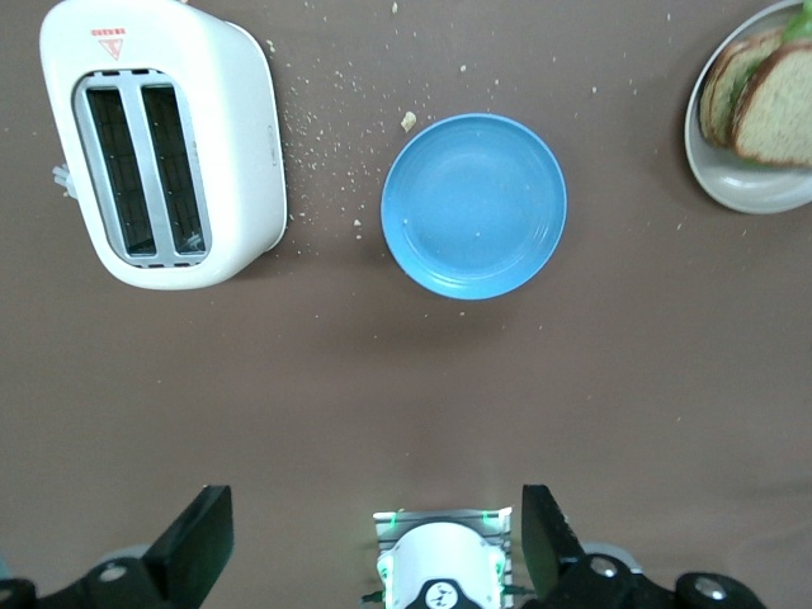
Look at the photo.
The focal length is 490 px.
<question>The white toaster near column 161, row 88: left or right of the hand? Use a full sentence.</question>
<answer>From the hand's current position, the white toaster near column 161, row 88 is to the left.</answer>
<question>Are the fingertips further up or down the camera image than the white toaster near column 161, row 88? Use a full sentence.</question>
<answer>The fingertips are further down in the camera image.</answer>
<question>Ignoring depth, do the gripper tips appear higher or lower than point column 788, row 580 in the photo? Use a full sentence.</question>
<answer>In the photo, the gripper tips appear higher than point column 788, row 580.</answer>
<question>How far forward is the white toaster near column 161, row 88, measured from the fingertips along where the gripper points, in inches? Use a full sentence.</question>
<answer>To be level with the white toaster near column 161, row 88, the gripper must still advance 8.8 inches.</answer>
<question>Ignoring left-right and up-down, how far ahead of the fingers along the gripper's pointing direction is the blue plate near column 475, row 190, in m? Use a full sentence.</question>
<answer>Ignoring sideways offset, the blue plate near column 475, row 190 is ahead of the fingertips along the gripper's pointing direction by 0.386 metres.</answer>
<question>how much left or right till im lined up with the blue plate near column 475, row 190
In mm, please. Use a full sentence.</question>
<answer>I need to move sideways to line up with the blue plate near column 475, row 190, and the move is 80 millimetres to the right.</answer>
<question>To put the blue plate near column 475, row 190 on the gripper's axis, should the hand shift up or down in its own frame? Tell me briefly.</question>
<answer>Go up.</answer>
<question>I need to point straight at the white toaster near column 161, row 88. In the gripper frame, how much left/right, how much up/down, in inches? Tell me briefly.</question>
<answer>Move 7.0 inches to the left and 8.3 inches up.</answer>
